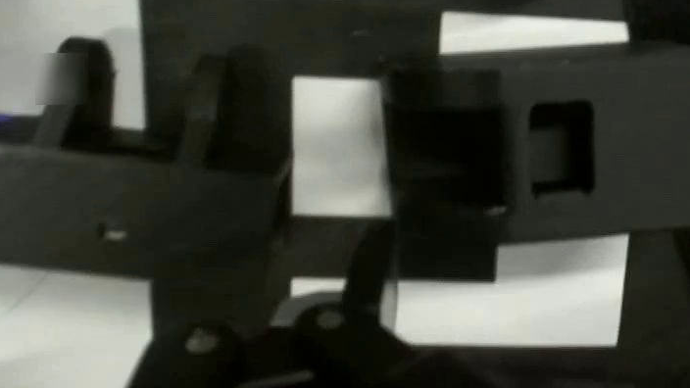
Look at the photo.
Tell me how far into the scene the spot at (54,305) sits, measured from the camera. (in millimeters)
Somewhere near 233 mm.

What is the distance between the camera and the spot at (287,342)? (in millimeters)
Roughly 119 mm from the viewpoint.

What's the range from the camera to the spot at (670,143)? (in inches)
The spot at (670,143) sits about 6.4 in away.

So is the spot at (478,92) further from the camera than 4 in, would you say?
yes

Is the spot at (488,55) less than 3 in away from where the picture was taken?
no

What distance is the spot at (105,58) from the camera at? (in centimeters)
20.5 cm.

